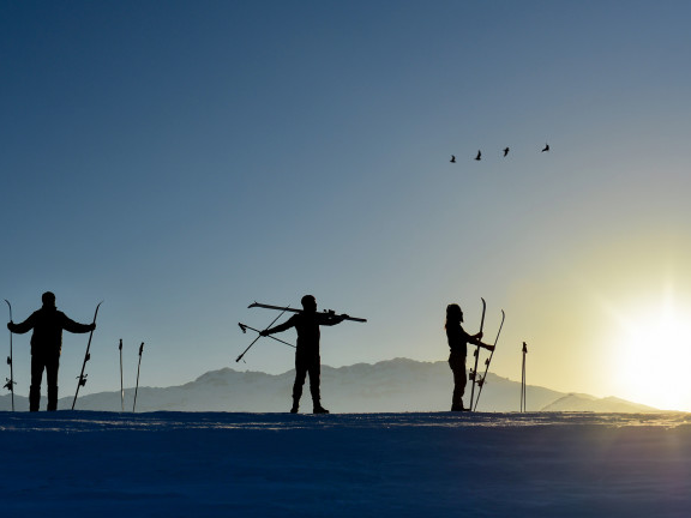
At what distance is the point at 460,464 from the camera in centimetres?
715

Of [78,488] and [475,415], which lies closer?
[78,488]

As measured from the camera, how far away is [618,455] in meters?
7.39

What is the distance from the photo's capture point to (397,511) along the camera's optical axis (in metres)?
5.56

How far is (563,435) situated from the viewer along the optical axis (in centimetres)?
830

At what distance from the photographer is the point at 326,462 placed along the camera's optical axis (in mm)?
7251

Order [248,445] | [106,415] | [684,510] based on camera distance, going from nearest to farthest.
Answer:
1. [684,510]
2. [248,445]
3. [106,415]

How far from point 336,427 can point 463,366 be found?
9.85 meters

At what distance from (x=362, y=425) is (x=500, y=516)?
4.53 metres

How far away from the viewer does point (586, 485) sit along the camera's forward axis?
21.0 ft

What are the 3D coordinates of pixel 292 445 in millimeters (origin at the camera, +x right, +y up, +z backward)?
(-502, -1757, -7825)

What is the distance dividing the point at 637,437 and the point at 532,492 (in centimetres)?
241

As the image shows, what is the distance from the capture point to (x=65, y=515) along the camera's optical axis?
5.44m

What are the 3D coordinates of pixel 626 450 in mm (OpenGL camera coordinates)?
(2563, -1745, -7552)

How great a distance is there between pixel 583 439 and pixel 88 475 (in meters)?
4.60

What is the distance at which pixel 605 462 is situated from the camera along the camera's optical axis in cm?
718

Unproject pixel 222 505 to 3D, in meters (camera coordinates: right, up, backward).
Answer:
(-0.84, -1.69, -5.71)

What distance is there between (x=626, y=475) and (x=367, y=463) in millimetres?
2137

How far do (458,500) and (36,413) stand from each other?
26.1ft

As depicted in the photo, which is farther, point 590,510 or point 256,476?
point 256,476

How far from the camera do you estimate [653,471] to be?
6755mm

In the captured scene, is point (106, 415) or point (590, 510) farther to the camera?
point (106, 415)

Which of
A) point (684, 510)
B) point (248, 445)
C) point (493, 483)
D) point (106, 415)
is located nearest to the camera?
point (684, 510)
